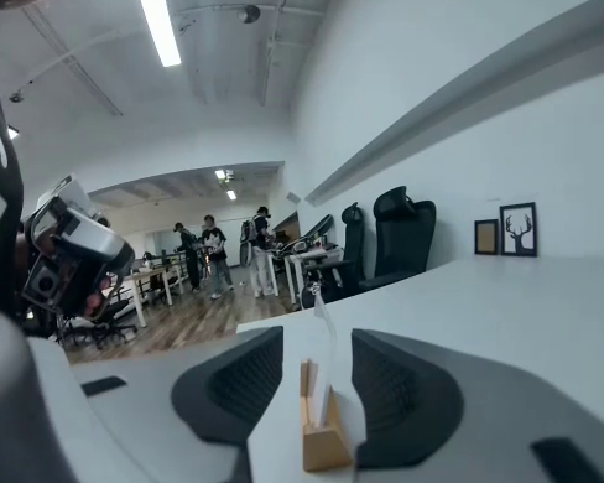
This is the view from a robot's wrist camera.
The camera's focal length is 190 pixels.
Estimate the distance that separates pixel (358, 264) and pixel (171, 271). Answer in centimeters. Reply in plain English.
The Euclidean distance from pixel (358, 264) to pixel (171, 271) measures 450.7 cm.
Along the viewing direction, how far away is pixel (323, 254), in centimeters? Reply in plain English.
Measured from the camera, pixel (323, 254) is 176.6 cm away.
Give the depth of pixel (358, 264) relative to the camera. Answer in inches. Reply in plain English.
The estimated depth of pixel (358, 264) from the camera is 50.5 in.
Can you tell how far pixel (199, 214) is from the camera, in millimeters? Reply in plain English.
Pixel (199, 214) sits 4643 mm from the camera.
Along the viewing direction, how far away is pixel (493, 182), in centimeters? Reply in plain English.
From the lens, pixel (493, 182) is about 49.0 cm away.
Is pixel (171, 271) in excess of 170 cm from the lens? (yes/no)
yes
